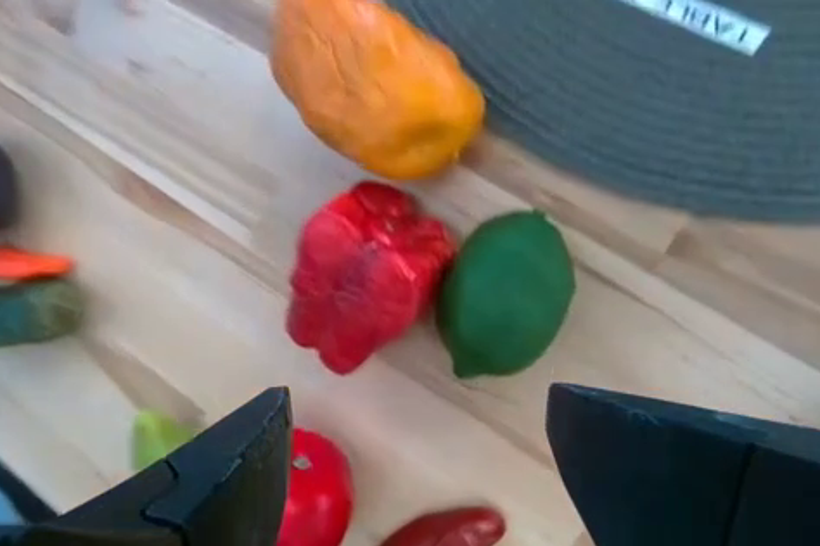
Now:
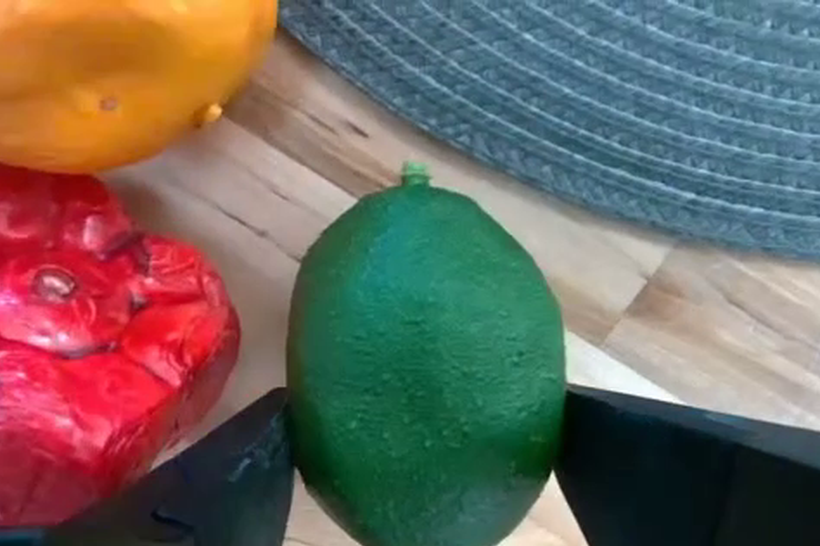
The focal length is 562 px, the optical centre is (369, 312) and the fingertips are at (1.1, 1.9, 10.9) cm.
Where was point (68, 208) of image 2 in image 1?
[391, 201]
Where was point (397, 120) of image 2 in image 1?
[537, 156]
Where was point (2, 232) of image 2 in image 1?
[370, 207]
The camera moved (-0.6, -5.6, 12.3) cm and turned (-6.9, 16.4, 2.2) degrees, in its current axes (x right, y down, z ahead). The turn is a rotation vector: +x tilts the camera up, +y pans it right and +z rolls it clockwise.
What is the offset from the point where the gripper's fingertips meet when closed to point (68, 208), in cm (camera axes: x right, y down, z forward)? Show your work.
In image 1: (391, 201)
Lens distortion: small
Without the rotation = (391, 201) rotated by (6.9, -16.4, -2.2) degrees = (219, 126)
Shift in x = 219 - 68 = 151 px
Pixels from centre = 219 - 369 = -150 px
Depth = (focal length · move right - pixels from centre · move ahead) / shift = (562 · (-0.6) - (-150) · 12.3) / 151 = (-337.2 - (-1845)) / 151 = 1507.8 / 151 = 10.0 cm
Right of the camera = (x - centre x) · depth / focal length = (68 - 369) · 10.0 / 562 = -5.4 cm
Down from the camera = (y - centre y) · depth / focal length = (208 - 312) · 10.0 / 562 = -1.9 cm
From the fingertips = (right, down, depth) - fingertips = (-5.4, -1.9, 10.0) - (1.1, 1.9, 10.9) = (-6.5, -3.8, -0.9) cm
Would the fingertips close on that exact spot? no
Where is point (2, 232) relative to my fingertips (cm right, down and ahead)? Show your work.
In image 1: (370, 207)
Lens distortion: small
Without the rotation = (370, 207) rotated by (6.9, -16.4, -2.2) degrees = (196, 132)
Shift in x = 196 - 2 = 194 px
Pixels from centre = 196 - 369 = -173 px
Depth = (focal length · move right - pixels from centre · move ahead) / shift = (562 · (-0.6) - (-173) · 12.3) / 194 = (-337.2 - (-2127.9)) / 194 = 1790.7 / 194 = 9.2 cm
Right of the camera = (x - centre x) · depth / focal length = (2 - 369) · 9.2 / 562 = -6.0 cm
Down from the camera = (y - centre y) · depth / focal length = (232 - 312) · 9.2 / 562 = -1.3 cm
From the fingertips = (right, down, depth) - fingertips = (-6.0, -1.3, 9.2) - (1.1, 1.9, 10.9) = (-7.1, -3.2, -1.7) cm
Would the fingertips close on that exact spot? no
